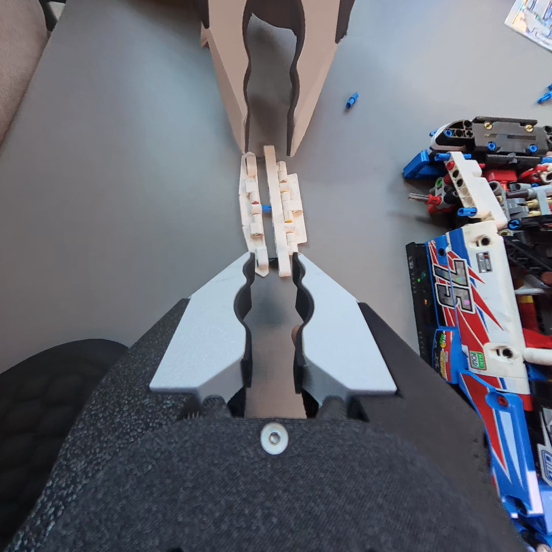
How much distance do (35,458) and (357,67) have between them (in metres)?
0.356

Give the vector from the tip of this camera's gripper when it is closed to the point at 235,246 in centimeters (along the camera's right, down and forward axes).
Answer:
(-3.0, -0.7, 1.8)

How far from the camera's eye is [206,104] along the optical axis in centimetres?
18.8

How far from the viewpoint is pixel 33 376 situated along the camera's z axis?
12.7 cm

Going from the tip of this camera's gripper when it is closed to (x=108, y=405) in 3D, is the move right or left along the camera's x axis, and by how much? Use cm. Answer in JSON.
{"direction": "left", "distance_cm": 4.3}

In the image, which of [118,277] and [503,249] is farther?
[118,277]

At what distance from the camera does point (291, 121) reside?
0.505ft

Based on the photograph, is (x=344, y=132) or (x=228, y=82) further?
(x=344, y=132)

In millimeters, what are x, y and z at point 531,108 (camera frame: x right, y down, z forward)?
(241, -158, 218)

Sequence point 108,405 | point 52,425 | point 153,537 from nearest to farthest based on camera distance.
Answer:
point 153,537 < point 108,405 < point 52,425

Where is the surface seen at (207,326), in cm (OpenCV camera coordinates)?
(-2.4, 1.8, 8.2)

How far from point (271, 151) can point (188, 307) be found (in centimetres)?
14.6

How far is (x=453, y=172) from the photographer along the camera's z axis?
16.1 centimetres

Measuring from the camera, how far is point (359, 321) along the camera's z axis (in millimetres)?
85

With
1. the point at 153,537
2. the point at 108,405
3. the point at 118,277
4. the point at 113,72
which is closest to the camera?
the point at 153,537

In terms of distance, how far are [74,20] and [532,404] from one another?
41.0 centimetres

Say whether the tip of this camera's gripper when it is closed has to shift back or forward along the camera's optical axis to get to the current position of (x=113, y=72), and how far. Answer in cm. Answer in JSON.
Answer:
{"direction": "forward", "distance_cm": 3.2}

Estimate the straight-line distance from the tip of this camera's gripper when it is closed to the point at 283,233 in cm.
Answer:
2.4

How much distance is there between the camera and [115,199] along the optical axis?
16.8 centimetres

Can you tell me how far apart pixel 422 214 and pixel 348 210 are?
2.45 inches

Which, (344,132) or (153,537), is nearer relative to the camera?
(153,537)

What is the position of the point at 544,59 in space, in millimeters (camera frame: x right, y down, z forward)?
(268, -215, 230)

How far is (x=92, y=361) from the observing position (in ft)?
0.434

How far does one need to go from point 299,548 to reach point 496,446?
0.482 ft

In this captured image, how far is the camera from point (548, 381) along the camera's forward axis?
119mm

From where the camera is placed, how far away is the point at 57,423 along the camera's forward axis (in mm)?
123

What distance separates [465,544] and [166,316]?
91mm
